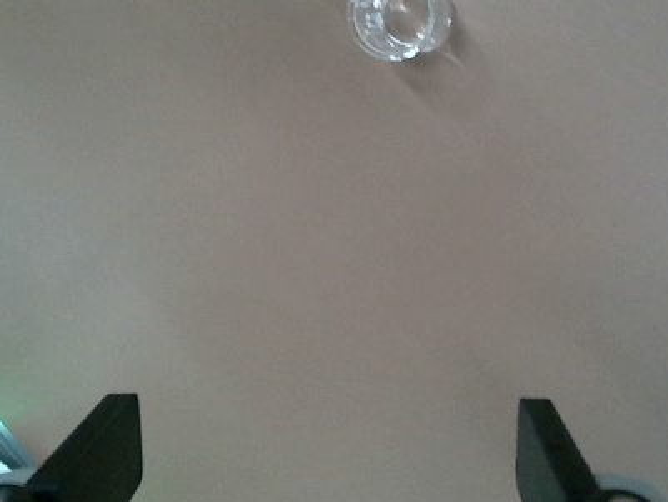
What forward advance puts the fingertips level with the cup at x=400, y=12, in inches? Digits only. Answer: 10.0
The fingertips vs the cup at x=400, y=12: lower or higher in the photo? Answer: lower
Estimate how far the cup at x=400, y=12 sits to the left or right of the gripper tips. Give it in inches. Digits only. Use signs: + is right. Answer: +1.1
